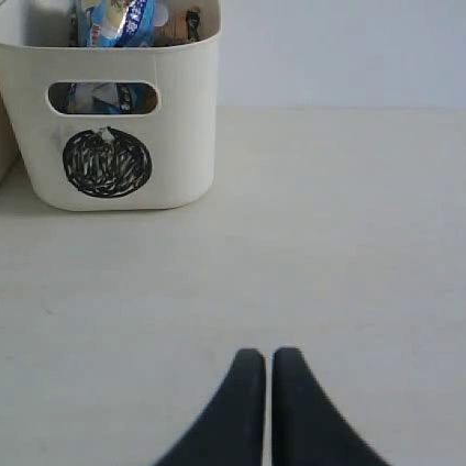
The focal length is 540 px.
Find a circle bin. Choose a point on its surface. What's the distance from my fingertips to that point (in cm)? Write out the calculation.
Where the fingertips would meet: at (273, 384), depth ≈ 12.0 cm
Circle bin: at (150, 159), depth ≈ 43.6 cm
Forward = object depth - fingertip depth = 43.6 - 12.0 = 31.6 cm
Right of the fingertips ≈ -10.1 cm
Down from the fingertips ≈ -9.6 cm
Distance = √(forward² + right² + down²) = √(31.6² + (-10.1)² + (-9.6)²) = 34.5 cm
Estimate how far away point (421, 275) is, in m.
0.41
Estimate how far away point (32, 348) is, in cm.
34.0
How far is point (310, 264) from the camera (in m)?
0.42
